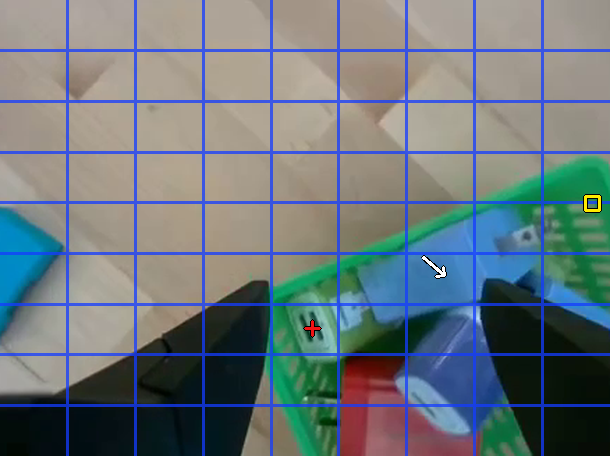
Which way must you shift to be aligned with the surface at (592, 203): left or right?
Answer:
Should be right.
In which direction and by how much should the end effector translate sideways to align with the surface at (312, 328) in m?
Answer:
Around 0.022 metres to the left.
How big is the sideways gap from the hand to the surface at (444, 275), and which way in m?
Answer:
0.027 metres to the right or so.
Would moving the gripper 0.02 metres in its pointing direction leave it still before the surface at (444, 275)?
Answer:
yes
